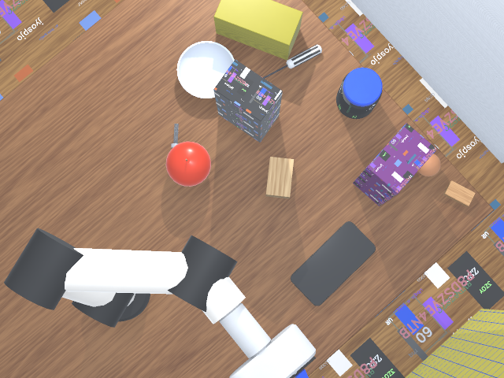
Depth ordering question: point (48,298) in front of the block at (279,177) relative to the camera? Yes
Judging from the image, how far is point (235,1) from the block at (279,177), in meters? 0.32 m
Is the box at (259,24) less than 2 m from the camera? Yes
How far does point (306,328) lie from the point of view of this shot, in meters? 1.33 m
